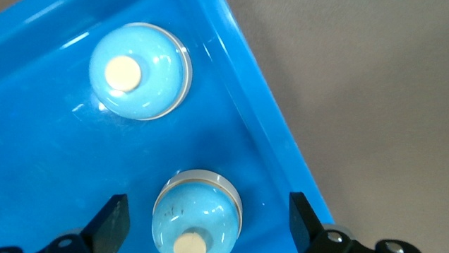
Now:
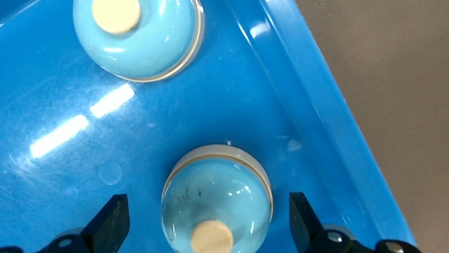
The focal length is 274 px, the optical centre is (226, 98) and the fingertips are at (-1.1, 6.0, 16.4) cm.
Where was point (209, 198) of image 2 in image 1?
[189, 215]
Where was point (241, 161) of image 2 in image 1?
[217, 185]
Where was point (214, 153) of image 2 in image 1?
[196, 178]
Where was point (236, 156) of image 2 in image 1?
[213, 181]
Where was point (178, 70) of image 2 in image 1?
[170, 111]
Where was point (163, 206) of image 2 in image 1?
[153, 219]
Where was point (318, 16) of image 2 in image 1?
[272, 63]
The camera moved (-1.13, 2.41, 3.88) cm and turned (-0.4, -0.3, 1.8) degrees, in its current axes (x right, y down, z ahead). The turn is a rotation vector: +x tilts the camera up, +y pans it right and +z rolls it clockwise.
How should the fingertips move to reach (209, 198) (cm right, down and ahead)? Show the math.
In image 1: (189, 215)
Lens distortion: small
Corrected for the turn = (189, 215) rotated by (0.4, 0.3, -1.8) degrees = (194, 214)
Disparity in y = 214 - 198 = 16 px
Pixels from centre = 214 - 98 = 116 px
Depth = (focal length · move down - pixels from centre · move ahead) / disparity = (274 · 2.41 - 116 · 3.88) / 16 = (660.34 - 450.08) / 16 = 210.26 / 16 = 13.1 cm
Right of the camera = (x - centre x) · depth / focal length = (209 - 226) · 13.1 / 274 = -0.8 cm
Down from the camera = (y - centre y) · depth / focal length = (198 - 98) · 13.1 / 274 = 4.8 cm
Offset = (right, down, depth) - fingertips = (-0.8, 4.8, 13.1) - (-1.1, 6.0, 16.4) = (0.3, -1.2, -3.3) cm
Is that point where the fingertips would close? maybe
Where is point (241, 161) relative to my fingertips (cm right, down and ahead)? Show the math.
In image 1: (217, 185)
Lens distortion: small
Corrected for the turn = (217, 185) rotated by (0.4, 0.3, -1.8) degrees = (221, 183)
Disparity in y = 183 - 161 = 22 px
Pixels from centre = 183 - 98 = 85 px
Depth = (focal length · move down - pixels from centre · move ahead) / disparity = (274 · 2.41 - 85 · 3.88) / 22 = (660.34 - 329.8) / 22 = 330.54 / 22 = 15.0 cm
Right of the camera = (x - centre x) · depth / focal length = (241 - 226) · 15.0 / 274 = 0.8 cm
Down from the camera = (y - centre y) · depth / focal length = (161 - 98) · 15.0 / 274 = 3.4 cm
Offset = (right, down, depth) - fingertips = (0.8, 3.4, 15.0) - (-1.1, 6.0, 16.4) = (1.9, -2.6, -1.4) cm
Is that point where the fingertips would close? no
